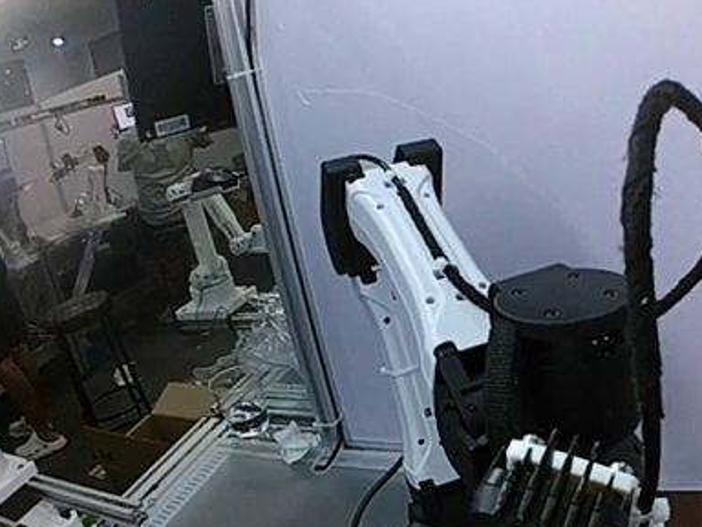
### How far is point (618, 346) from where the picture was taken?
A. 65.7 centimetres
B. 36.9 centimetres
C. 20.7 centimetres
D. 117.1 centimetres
C

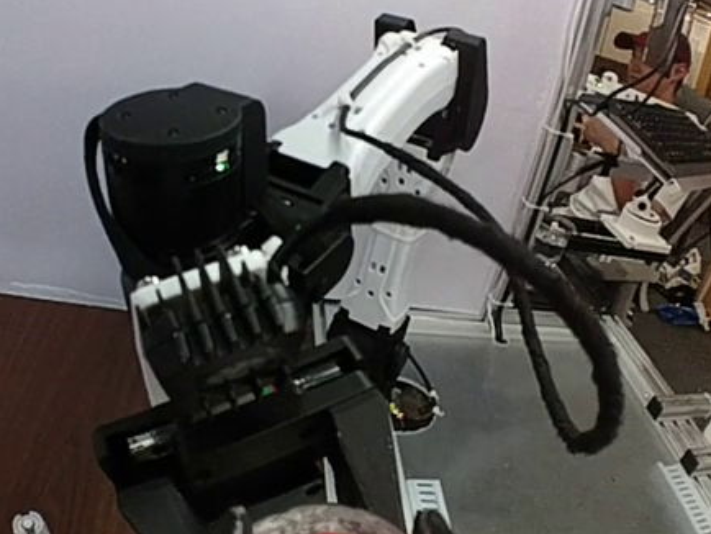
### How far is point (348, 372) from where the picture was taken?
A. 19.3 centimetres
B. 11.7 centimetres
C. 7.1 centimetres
A

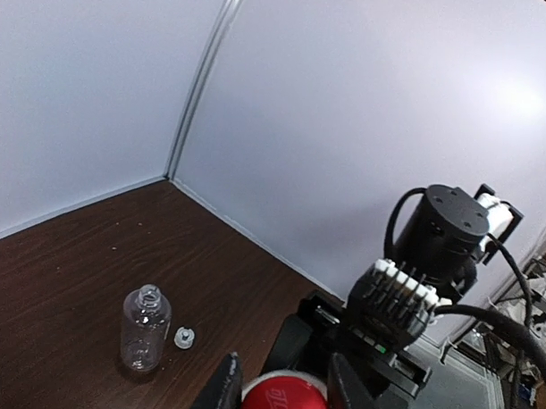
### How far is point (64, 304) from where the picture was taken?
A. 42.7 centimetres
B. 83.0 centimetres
A

